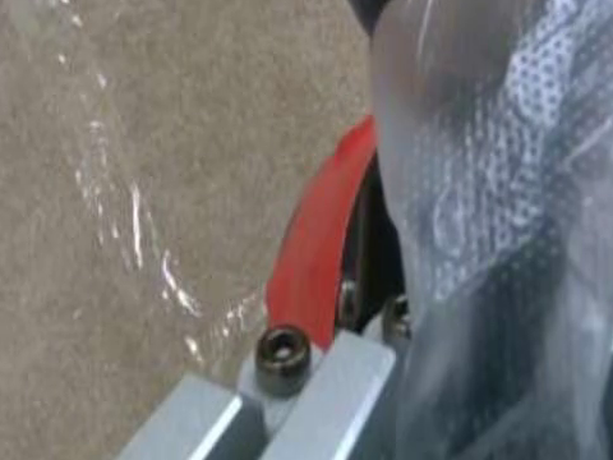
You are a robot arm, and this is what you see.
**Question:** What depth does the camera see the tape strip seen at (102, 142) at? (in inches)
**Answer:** 18.8 inches.

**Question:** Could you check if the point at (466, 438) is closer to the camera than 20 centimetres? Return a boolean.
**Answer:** True

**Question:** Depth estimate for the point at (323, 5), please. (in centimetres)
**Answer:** 52.8 centimetres.

